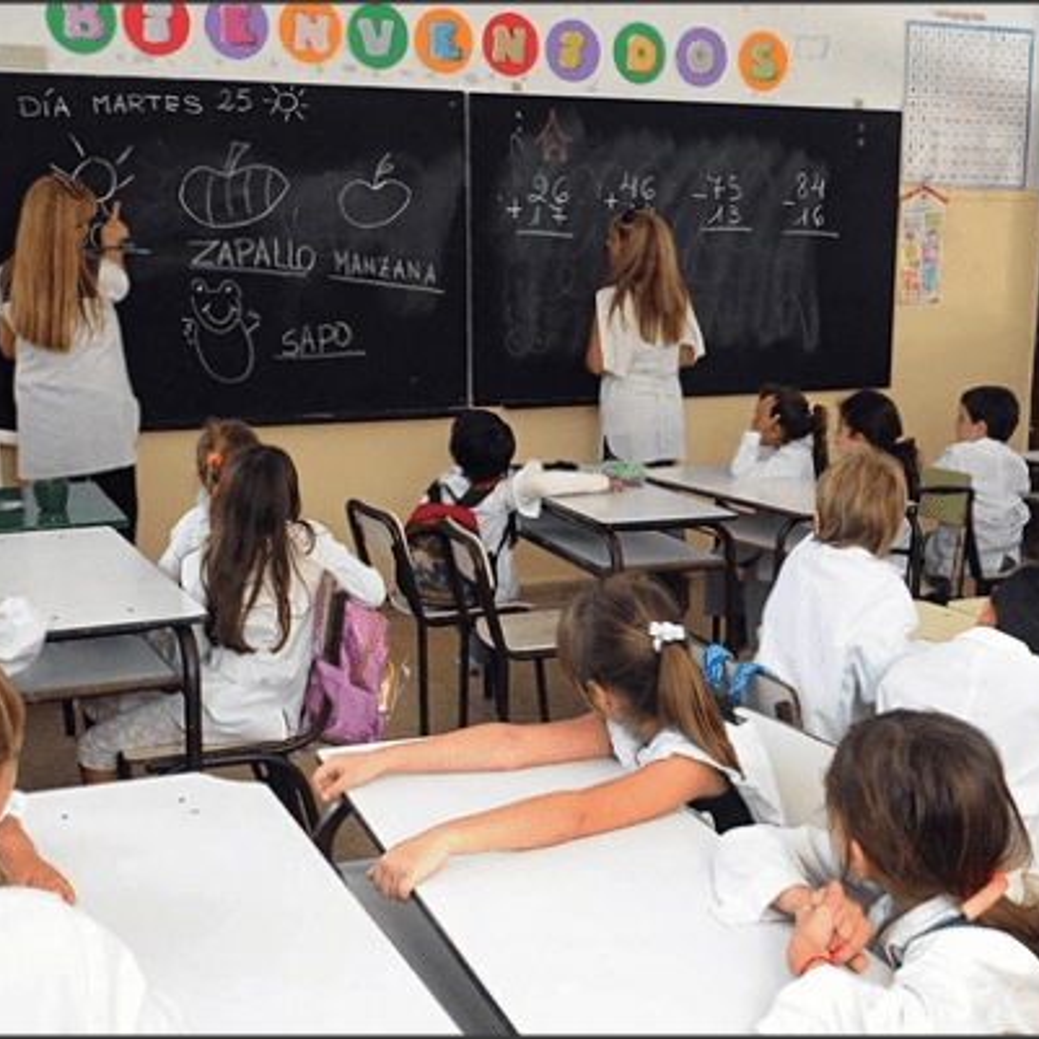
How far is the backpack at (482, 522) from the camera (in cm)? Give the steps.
Edges: (452, 468), (452, 591)
Physical size ≈ 32.4 cm
Apparent size = 591 - 468 = 123 px
Focal length ≈ 1460 px
Distance = focal length × physical size / apparent size = 1460 × 32.4 / 123 = 384.6 cm
